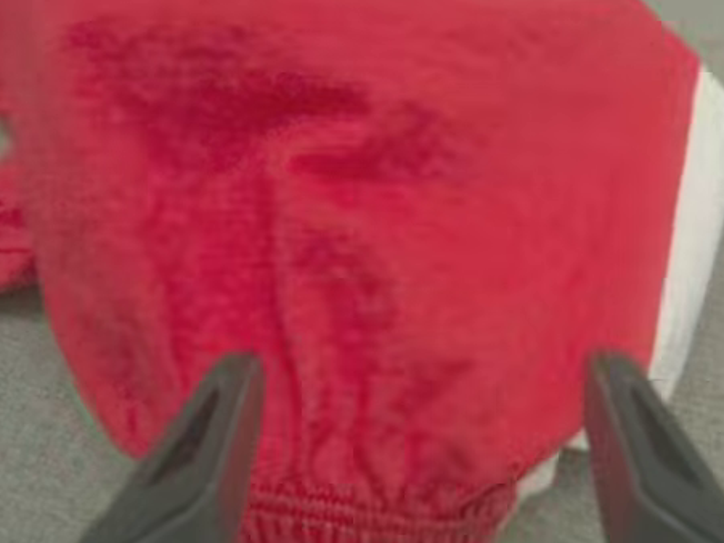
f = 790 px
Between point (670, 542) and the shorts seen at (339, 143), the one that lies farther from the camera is the shorts seen at (339, 143).
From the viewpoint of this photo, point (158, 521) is 7.8 cm away.
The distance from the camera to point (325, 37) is 15.6 cm.
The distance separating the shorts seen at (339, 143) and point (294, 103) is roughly 1.2 cm.
